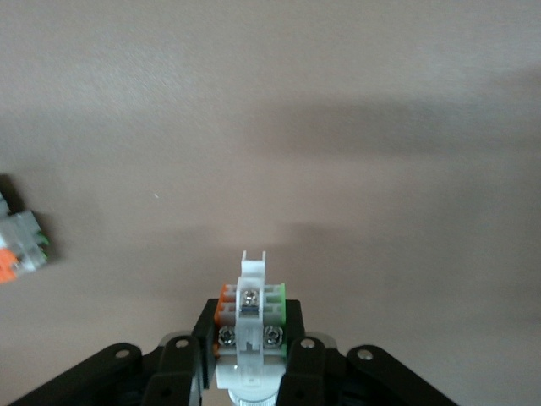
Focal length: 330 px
camera range to the surface at (191, 347) (centimetres) = 11.5
the surface at (24, 250) vs the surface at (100, 288) nearer = surface at (24, 250)
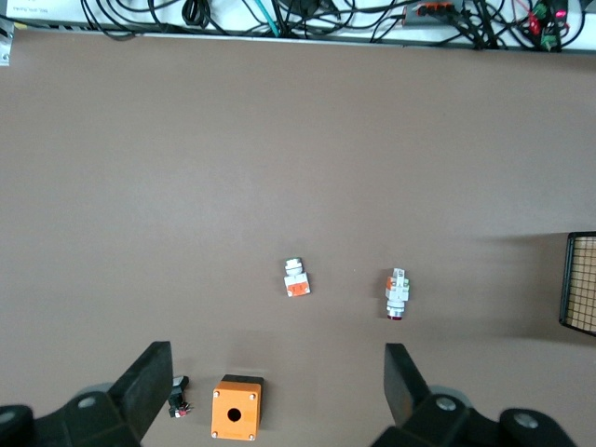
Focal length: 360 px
camera range to the surface at (95, 198) (centimetres) = 65.1
